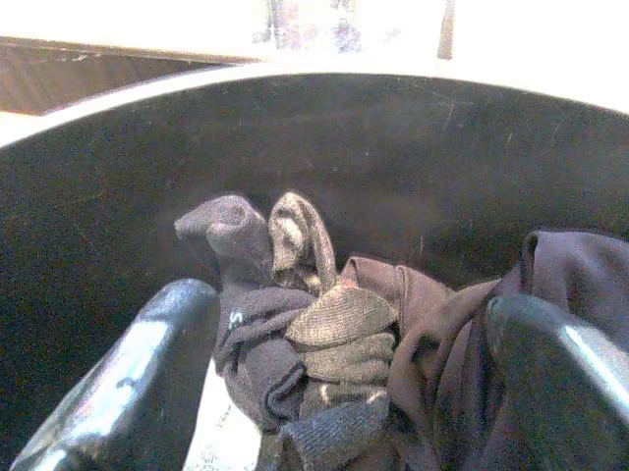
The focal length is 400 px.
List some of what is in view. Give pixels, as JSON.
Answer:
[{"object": "bucket", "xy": [118, 195]}]

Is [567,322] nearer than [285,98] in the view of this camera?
Yes

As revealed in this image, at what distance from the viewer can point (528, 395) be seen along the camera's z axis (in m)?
0.08

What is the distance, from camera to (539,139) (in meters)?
0.14

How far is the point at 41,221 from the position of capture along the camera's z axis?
0.15 meters

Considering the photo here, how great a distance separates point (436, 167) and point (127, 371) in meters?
0.14

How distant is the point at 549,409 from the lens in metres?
0.07

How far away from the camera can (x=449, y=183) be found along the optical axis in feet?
0.57

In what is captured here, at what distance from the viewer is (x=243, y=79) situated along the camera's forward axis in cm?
14.9

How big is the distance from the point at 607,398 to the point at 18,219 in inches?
6.78

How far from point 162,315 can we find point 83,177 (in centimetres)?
10.5

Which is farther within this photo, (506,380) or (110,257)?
(110,257)

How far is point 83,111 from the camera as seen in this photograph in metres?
0.14

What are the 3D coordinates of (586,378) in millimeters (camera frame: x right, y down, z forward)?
(43, 23, 63)

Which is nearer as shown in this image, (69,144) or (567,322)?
(567,322)

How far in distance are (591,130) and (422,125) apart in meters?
0.06

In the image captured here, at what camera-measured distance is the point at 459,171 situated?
16.8cm

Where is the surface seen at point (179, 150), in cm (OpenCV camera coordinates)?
(-5.5, -3.4, 16.1)
